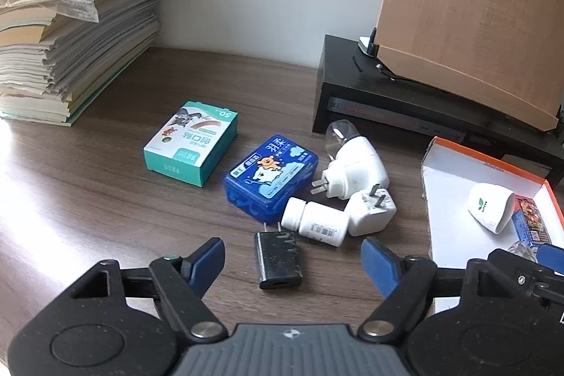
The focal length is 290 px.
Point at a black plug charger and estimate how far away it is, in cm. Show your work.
Location: (276, 248)
Edge pixels: (257, 258), (298, 253)
Span in pixels = sqrt((298 - 257)^2 + (258 - 253)^2) = 41 px
Physical span ≈ 3.4 cm
Distance = focal length * physical span / span in pixels = 290 * 3.4 / 41 = 24.0 cm
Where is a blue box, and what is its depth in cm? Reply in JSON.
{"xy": [261, 185], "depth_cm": 26.3}
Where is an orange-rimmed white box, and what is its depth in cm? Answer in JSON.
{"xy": [452, 167], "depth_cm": 35.9}
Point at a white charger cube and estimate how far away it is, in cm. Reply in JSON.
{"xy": [369, 209], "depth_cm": 25.2}
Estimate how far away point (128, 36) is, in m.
0.40
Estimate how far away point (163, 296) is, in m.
0.07
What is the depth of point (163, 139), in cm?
28.5
